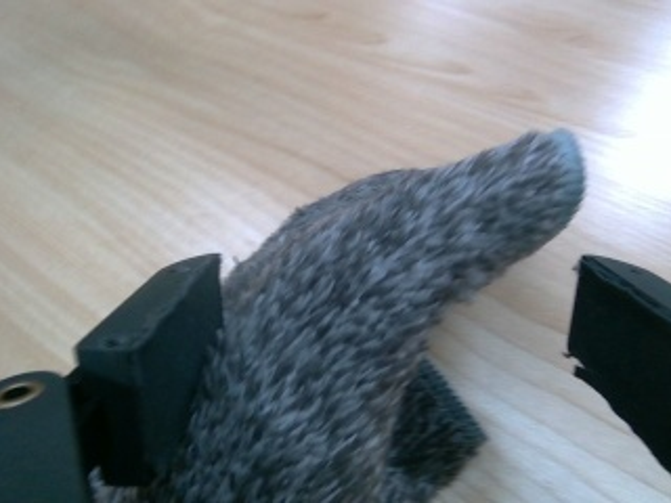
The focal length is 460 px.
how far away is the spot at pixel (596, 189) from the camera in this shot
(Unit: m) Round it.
Close to 0.18 m.
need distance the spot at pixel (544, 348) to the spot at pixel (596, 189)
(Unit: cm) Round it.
Roughly 8 cm in a straight line.
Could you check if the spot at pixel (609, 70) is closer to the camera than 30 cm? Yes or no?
Yes.
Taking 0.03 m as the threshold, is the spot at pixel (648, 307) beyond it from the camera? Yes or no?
Yes.
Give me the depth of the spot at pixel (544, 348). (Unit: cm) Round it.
Depth: 15 cm.
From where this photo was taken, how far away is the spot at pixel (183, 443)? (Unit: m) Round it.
The spot at pixel (183, 443) sits about 0.07 m away.
